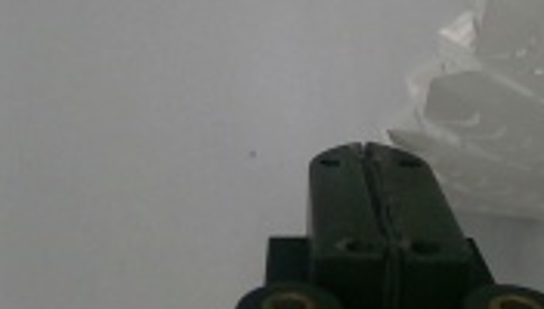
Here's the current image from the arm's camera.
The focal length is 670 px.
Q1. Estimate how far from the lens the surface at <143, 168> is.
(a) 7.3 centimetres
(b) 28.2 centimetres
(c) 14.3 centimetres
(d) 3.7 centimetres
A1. c

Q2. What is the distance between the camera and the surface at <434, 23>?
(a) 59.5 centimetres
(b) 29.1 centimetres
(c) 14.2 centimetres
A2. c

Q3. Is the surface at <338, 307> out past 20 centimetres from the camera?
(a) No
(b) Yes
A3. a

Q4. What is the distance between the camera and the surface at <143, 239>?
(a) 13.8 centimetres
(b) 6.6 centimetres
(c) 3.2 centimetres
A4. a

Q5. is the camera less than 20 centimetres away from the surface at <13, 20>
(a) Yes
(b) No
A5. a

